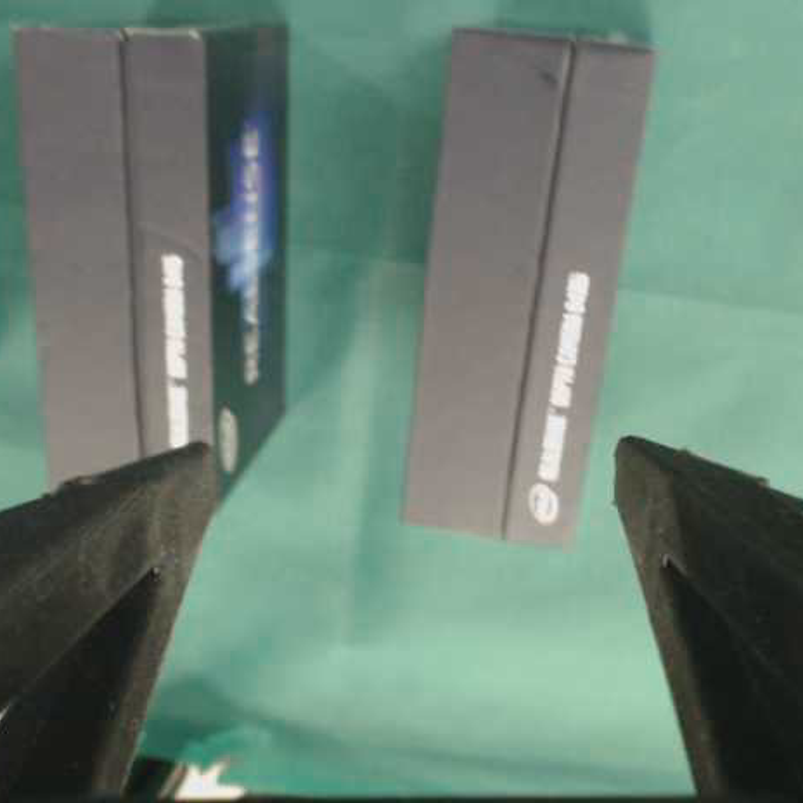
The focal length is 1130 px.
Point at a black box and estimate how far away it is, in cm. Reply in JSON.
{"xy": [546, 111], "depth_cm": 28.8}
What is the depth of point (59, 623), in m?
0.11
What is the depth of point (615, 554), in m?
0.43
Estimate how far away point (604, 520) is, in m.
0.42
